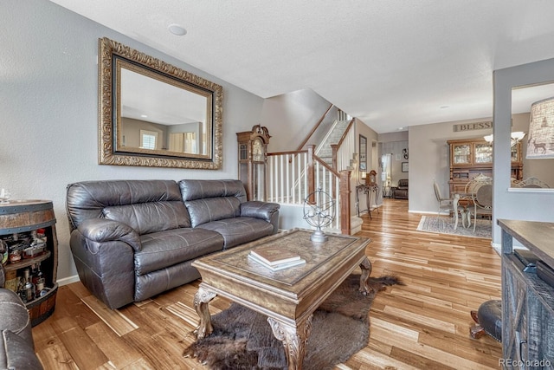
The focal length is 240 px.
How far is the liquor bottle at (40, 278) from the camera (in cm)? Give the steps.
Edges: (39, 263), (39, 297)
Real size ≈ 24.2 cm
Size in the image = 297 − 263 = 34 px
Distance from the camera = focal length × real size ÷ size in the image = 240 × 24.2 ÷ 34 = 170.8 cm
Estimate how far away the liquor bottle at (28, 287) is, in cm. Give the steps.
Edges: (28, 268), (26, 303)
Real size ≈ 23.5 cm
Size in the image = √((28 − 26)² + (303 − 268)²) = 35 px
Distance from the camera = focal length × real size ÷ size in the image = 240 × 23.5 ÷ 35 = 161.1 cm
